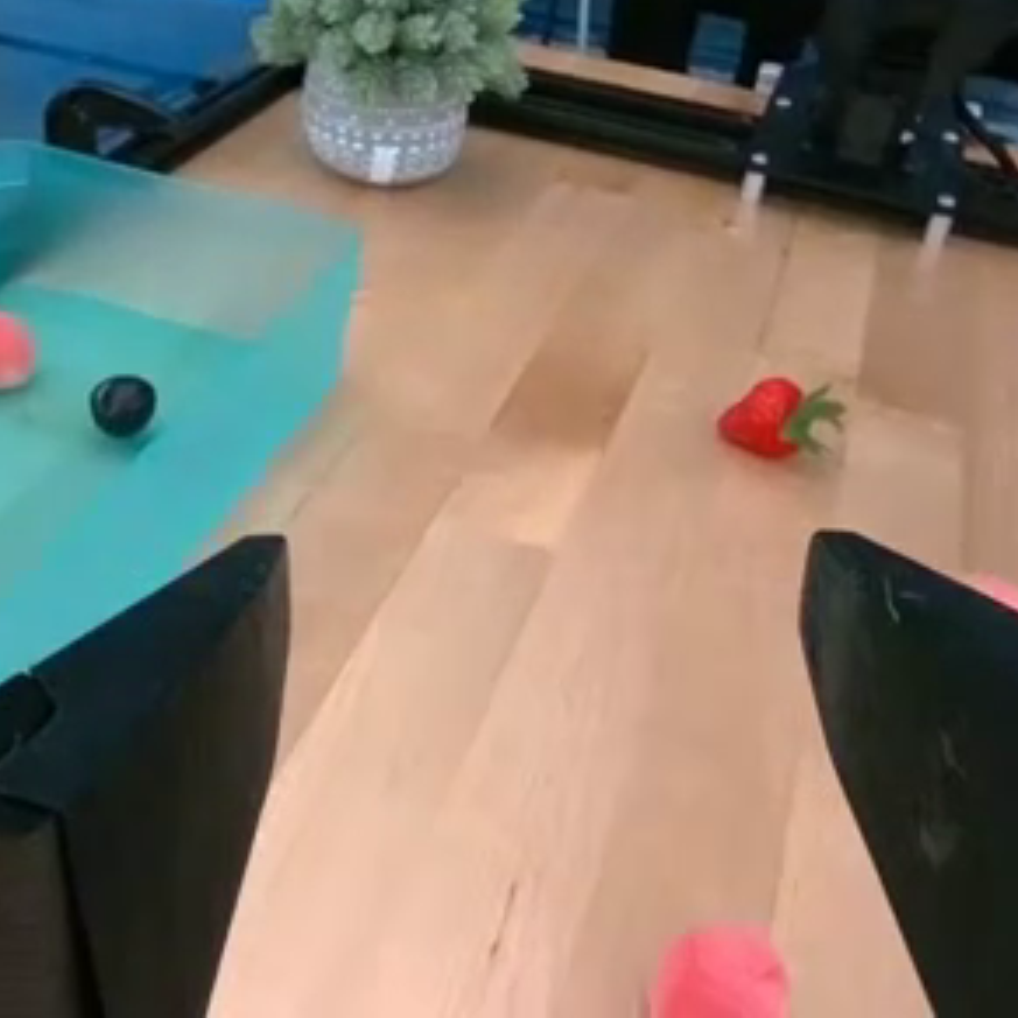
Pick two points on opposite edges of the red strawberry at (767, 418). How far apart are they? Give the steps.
Real size ≈ 4.8 cm
Edges: (722, 418), (841, 418)
Size in the image = 841 - 722 = 119 px
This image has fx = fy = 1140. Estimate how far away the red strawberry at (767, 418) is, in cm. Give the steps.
Distance from the camera = focal length × real size / size in the image = 1140 × 4.8 / 119 = 46.0 cm
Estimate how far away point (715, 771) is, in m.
0.338
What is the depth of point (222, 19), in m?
3.613
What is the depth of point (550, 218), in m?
0.636
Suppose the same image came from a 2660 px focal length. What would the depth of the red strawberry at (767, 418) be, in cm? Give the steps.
Distance from the camera = focal length × real size / size in the image = 2660 × 4.8 / 119 = 107.3 cm
